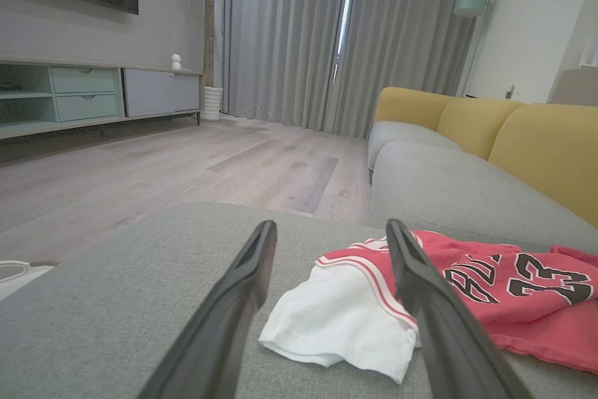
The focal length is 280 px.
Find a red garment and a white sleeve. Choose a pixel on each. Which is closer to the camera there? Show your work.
Red garment: at (515, 286), depth ≈ 31.1 cm
White sleeve: at (330, 325), depth ≈ 23.6 cm
Compare the depths: 23.6 < 31.1
Closer to the camera: white sleeve
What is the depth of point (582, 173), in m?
0.88
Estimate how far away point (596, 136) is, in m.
0.86
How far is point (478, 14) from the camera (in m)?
2.68
